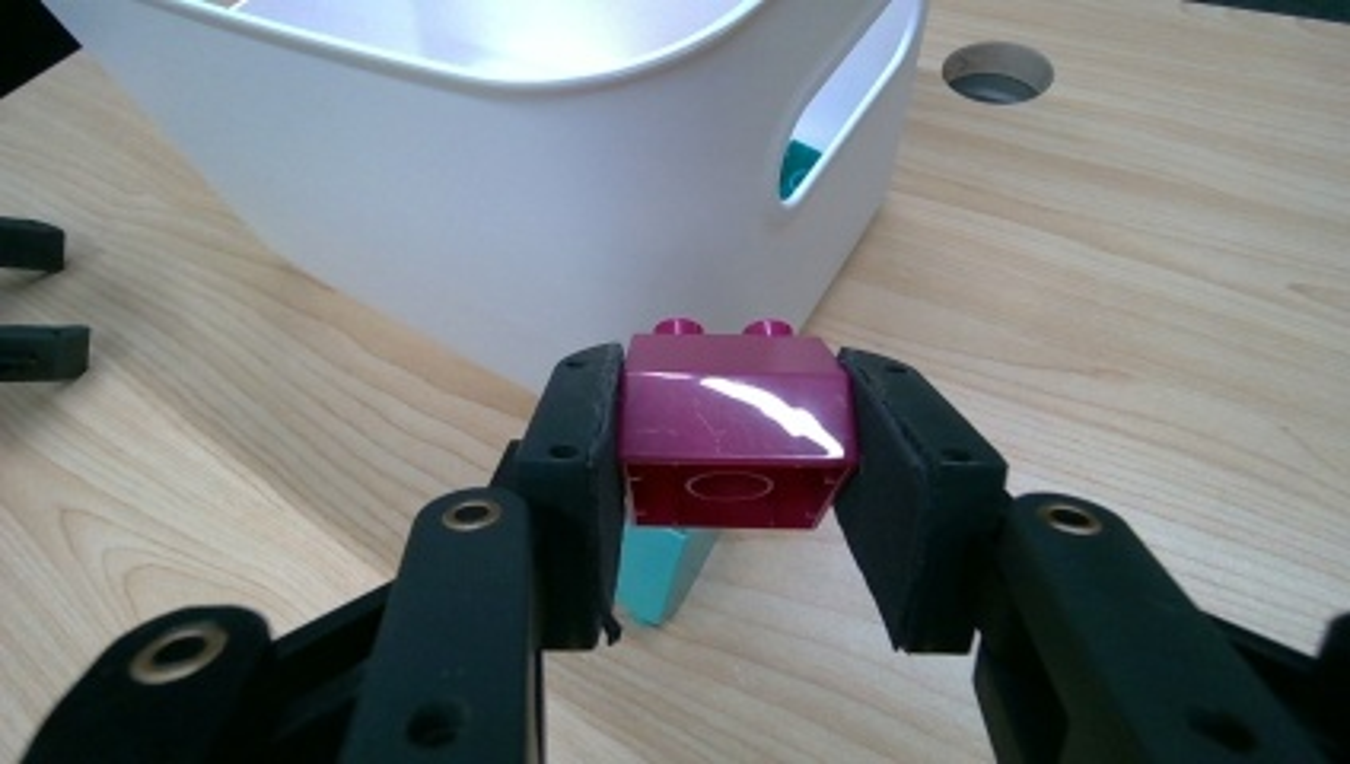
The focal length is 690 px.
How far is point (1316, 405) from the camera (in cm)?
21.8
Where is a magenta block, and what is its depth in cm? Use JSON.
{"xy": [733, 431], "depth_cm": 9.7}
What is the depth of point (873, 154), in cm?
22.4
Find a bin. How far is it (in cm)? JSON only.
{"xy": [526, 205], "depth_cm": 14.0}
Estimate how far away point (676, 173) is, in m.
0.130
